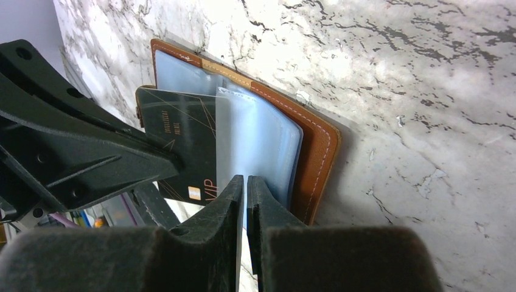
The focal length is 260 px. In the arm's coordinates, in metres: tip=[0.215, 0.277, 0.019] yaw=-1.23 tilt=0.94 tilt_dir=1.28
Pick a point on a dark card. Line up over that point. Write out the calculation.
Dark card: at (189, 128)
Spot straight below the gripper: (261, 174)
Error right in the picture: about -0.037 m
Error up in the picture: about 0.026 m
Picture right, in the arm's axes = (cos(yaw), sin(yaw)) = (cos(-1.23), sin(-1.23)) = (0.334, -0.942)
Picture up, in the arm's axes = (-sin(yaw), cos(yaw)) = (0.942, 0.334)
Move = error right * picture right + error up * picture up = -0.037 * (0.334, -0.942) + 0.026 * (0.942, 0.334) = (0.012, 0.044) m
Goal = tip + move = (0.215, 0.277) + (0.012, 0.044) = (0.227, 0.321) m
Distance to move = sqrt(0.012^2 + 0.044^2) = 0.046 m
Lined up before the move (within 0.02 m)? 0.046 >= 0.02, so no
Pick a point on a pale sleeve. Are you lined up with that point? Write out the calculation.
Pale sleeve: at (261, 134)
Spot straight below the gripper: (261, 174)
Error right in the picture: about 0.011 m
Error up in the picture: about 0.030 m
Picture right, in the arm's axes = (cos(yaw), sin(yaw)) = (cos(-1.23), sin(-1.23)) = (0.334, -0.942)
Picture up, in the arm's axes = (-sin(yaw), cos(yaw)) = (0.942, 0.334)
Move = error right * picture right + error up * picture up = 0.011 * (0.334, -0.942) + 0.030 * (0.942, 0.334) = (0.032, 0.000) m
Goal = tip + move = (0.215, 0.277) + (0.032, 0.000) = (0.247, 0.277) m
Distance to move = sqrt(0.032^2 + 0.000^2) = 0.032 m
Lined up (within 0.02 m)? 0.032 >= 0.02, so no
